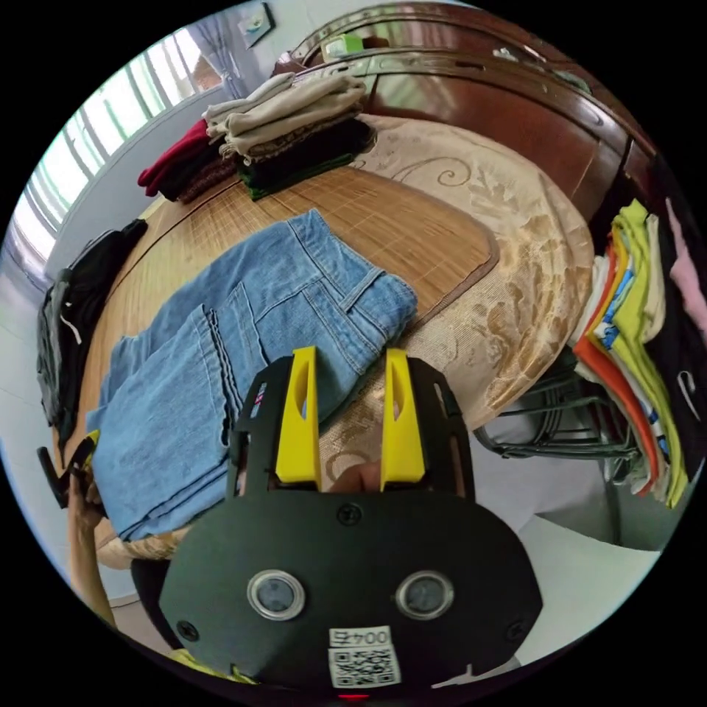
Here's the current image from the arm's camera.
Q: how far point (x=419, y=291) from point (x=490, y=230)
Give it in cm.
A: 15.3 centimetres
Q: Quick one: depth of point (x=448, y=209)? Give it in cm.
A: 23.1 centimetres
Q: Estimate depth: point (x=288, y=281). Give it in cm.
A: 20.3 centimetres
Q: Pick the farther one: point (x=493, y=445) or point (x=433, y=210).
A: point (x=493, y=445)
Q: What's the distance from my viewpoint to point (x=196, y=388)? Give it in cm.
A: 19.2 centimetres
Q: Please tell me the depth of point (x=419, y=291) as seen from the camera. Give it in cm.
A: 20.2 centimetres
